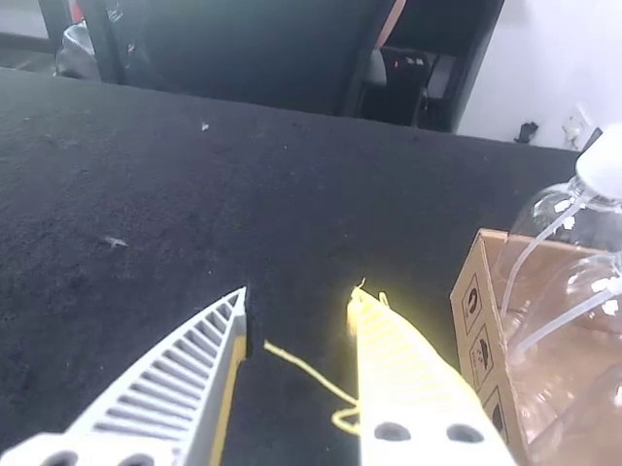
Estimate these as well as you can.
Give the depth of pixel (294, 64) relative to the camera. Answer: 57.4 centimetres
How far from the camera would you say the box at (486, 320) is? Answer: 19.1 centimetres
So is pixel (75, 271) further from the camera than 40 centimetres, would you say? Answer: nope
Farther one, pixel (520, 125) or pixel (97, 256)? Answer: pixel (520, 125)
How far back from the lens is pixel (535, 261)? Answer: 19.3 centimetres
